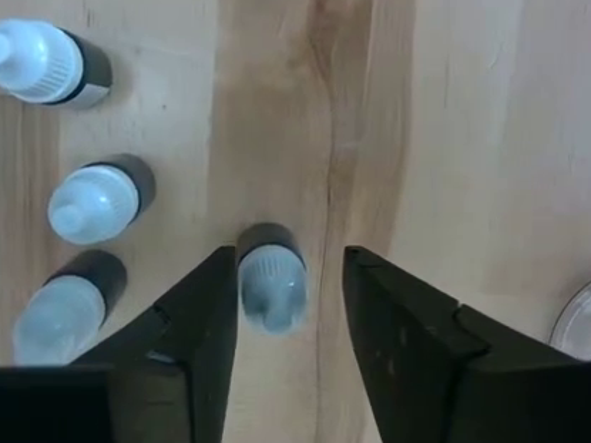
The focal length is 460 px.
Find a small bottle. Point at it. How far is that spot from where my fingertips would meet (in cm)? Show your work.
Where the fingertips would meet: pixel (299, 272), depth ≈ 10.9 cm
Small bottle: pixel (44, 64), depth ≈ 9.4 cm
Forward = object depth - fingertip depth = 9.4 - 10.9 = -1.5 cm
Right of the fingertips ≈ -5.4 cm
Down from the fingertips ≈ -4.5 cm
Total distance = √(forward² + right² + down²) = √((-1.5)² + (-5.4)² + (-4.5)²) = 7.2 cm
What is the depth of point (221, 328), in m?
0.078
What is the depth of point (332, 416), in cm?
15.1
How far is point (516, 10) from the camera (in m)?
0.133
